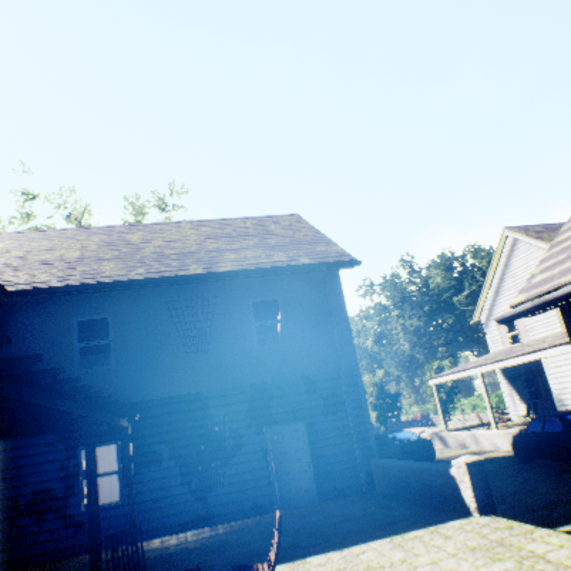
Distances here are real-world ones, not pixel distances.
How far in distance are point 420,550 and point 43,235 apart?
56.2 feet

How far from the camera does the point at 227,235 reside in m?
17.9

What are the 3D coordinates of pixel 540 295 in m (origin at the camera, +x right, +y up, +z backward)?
(3.49, -0.14, -6.21)

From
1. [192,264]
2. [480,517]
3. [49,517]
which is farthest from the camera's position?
[192,264]

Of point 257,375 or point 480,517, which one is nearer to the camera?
point 480,517

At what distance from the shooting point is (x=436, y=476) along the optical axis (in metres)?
9.69

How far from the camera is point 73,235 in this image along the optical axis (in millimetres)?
18000

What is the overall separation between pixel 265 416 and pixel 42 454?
5878mm

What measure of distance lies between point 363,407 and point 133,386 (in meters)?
6.75

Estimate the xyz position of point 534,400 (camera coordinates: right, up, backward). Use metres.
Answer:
(14.96, -6.96, -27.09)

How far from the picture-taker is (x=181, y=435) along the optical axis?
1248cm

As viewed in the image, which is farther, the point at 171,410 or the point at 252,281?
the point at 252,281

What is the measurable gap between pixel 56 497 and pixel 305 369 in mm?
7339

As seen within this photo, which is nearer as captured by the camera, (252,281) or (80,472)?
(80,472)

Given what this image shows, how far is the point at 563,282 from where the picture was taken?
5.79 m

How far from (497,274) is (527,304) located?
25263 mm

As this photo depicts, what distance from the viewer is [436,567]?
617cm

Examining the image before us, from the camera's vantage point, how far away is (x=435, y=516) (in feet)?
29.1

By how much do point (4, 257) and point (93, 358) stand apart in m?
8.04

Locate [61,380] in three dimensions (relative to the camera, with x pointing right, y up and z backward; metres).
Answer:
(-2.76, -1.19, -5.65)

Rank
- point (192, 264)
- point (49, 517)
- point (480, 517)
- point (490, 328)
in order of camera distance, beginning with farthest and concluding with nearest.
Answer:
point (490, 328)
point (192, 264)
point (49, 517)
point (480, 517)

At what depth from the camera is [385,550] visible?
7.31 m

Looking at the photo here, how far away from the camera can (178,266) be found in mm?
14384
